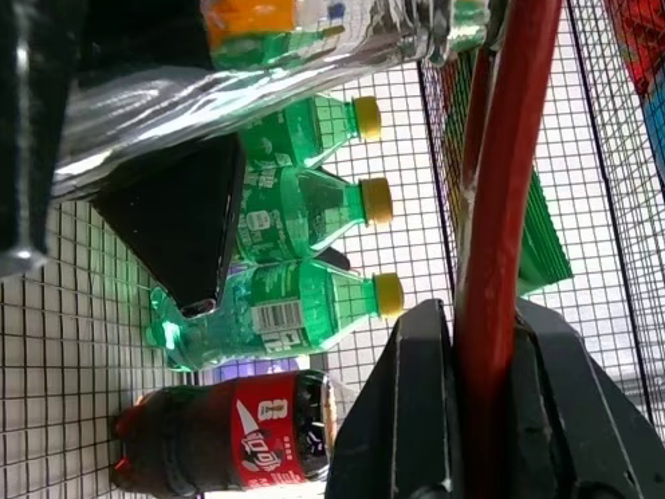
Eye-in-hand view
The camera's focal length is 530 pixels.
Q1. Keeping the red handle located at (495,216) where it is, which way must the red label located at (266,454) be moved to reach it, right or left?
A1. right

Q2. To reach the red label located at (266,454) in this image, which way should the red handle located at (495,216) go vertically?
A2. down

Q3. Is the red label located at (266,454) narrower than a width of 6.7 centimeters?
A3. yes

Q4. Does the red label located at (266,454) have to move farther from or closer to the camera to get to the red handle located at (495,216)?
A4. closer

